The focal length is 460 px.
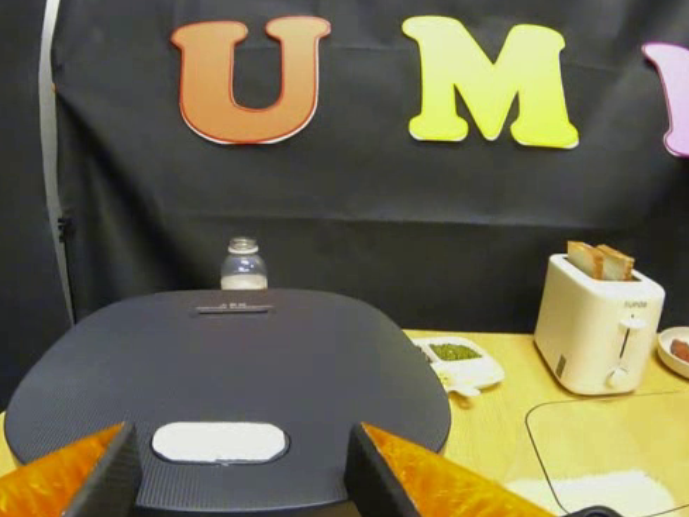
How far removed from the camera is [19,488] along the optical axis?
79 mm

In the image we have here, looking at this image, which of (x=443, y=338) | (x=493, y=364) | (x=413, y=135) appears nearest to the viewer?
(x=493, y=364)

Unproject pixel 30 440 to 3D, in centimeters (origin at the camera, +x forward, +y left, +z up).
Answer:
(12.2, 11.1, -7.7)

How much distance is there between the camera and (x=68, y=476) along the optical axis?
0.092 metres

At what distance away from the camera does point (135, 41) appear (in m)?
0.707

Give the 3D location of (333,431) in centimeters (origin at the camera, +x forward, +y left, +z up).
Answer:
(15.6, 0.2, -7.3)

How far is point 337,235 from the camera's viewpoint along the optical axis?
2.568 ft

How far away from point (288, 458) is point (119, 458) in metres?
0.057

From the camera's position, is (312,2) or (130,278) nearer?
(312,2)

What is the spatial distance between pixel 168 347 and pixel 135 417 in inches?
2.56

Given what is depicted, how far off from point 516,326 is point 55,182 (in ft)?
3.158

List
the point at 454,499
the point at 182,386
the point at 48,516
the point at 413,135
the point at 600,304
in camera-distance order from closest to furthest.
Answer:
the point at 48,516, the point at 454,499, the point at 182,386, the point at 600,304, the point at 413,135

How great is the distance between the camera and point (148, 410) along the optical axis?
0.512ft

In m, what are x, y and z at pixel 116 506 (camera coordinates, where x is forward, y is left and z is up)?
(0.097, 0.061, -0.081)

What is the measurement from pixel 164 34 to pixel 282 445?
2.799 feet

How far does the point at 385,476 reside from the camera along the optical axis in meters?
0.110

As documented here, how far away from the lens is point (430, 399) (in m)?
0.182

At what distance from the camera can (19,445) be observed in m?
0.118

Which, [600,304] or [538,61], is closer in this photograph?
[600,304]

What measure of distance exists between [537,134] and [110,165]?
0.799m

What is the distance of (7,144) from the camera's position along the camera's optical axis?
2.119ft

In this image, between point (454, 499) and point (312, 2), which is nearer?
point (454, 499)

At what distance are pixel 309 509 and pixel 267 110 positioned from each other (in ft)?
2.425
